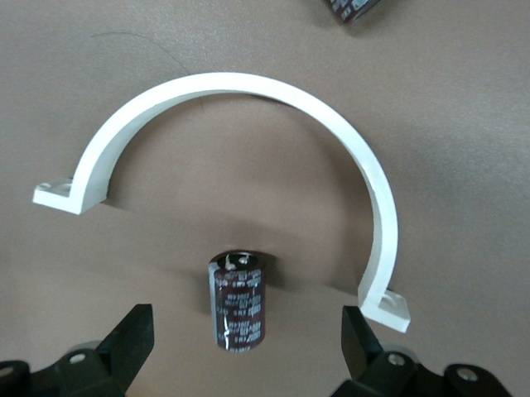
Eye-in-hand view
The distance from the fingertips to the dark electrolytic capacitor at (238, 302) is 0.5 in.
